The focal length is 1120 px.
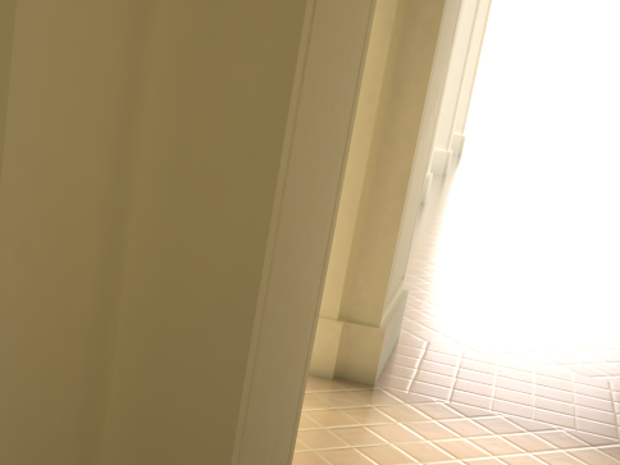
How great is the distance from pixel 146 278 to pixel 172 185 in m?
0.32

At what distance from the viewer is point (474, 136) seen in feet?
97.1

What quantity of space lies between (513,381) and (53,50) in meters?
6.71

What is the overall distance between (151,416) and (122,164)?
88 cm

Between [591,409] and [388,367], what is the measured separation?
1527mm

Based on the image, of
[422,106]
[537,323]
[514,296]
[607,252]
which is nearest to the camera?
[422,106]

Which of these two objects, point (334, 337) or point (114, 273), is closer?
point (114, 273)

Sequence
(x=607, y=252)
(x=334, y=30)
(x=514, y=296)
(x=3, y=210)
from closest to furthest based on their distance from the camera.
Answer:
(x=3, y=210)
(x=334, y=30)
(x=514, y=296)
(x=607, y=252)

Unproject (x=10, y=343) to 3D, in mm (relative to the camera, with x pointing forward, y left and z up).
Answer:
(2832, 772, -285)

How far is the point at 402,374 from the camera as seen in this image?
338 inches

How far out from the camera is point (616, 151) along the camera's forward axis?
31.8 m

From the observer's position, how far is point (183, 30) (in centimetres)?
349

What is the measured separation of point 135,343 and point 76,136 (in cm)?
92

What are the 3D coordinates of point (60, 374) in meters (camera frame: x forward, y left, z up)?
(3.23, 0.73, -0.42)

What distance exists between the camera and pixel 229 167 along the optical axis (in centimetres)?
353

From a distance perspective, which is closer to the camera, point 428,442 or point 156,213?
point 156,213

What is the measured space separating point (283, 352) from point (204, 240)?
0.86 m

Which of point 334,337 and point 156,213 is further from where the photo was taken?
point 334,337

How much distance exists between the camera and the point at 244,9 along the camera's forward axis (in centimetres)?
345

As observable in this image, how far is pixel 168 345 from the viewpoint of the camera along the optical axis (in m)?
3.67

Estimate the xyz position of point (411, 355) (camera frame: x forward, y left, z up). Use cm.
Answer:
(912, -82, -100)

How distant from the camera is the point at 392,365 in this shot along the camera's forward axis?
875cm

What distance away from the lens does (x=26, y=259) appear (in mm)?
2835
